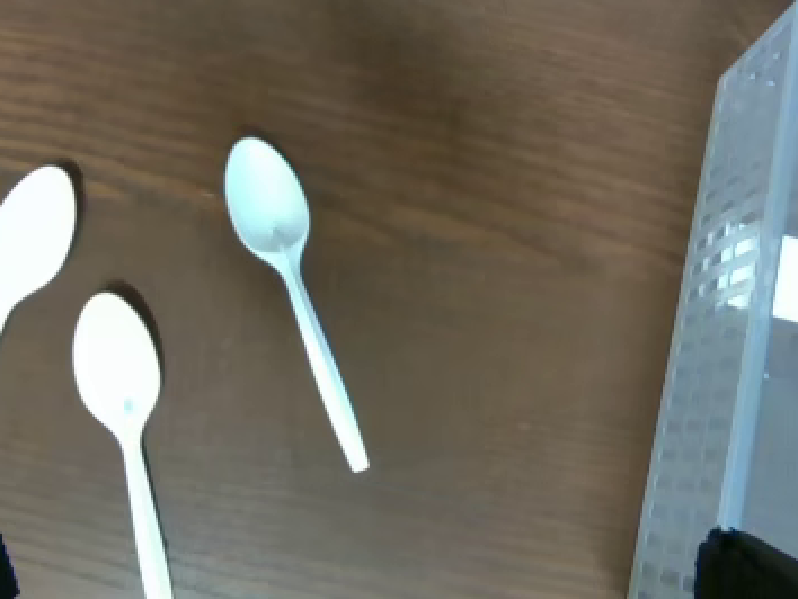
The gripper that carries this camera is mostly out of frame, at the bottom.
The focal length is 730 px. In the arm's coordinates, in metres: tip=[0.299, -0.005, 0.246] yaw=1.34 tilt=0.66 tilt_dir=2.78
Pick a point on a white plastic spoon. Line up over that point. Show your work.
White plastic spoon: pixel (32, 228)
Going straight down, the gripper lands at: (286, 489)
Error right in the image ≈ -0.123 m
Error up in the image ≈ 0.119 m
Image right, in the arm's axes = (cos(yaw), sin(yaw)) = (cos(1.34), sin(1.34)) = (0.229, 0.973)
Image up, in the arm's axes = (-sin(yaw), cos(yaw)) = (-0.973, 0.229)
Move = error right * image right + error up * image up = -0.123 * (0.229, 0.973) + 0.119 * (-0.973, 0.229) = (-0.144, -0.092) m
Goal = tip + move = (0.299, -0.005) + (-0.144, -0.092) = (0.155, -0.097) m
Distance to move = sqrt((-0.144)^2 + (-0.092)^2) = 0.171 m
Already lined up (within 0.02 m)? 0.171 >= 0.02, so no
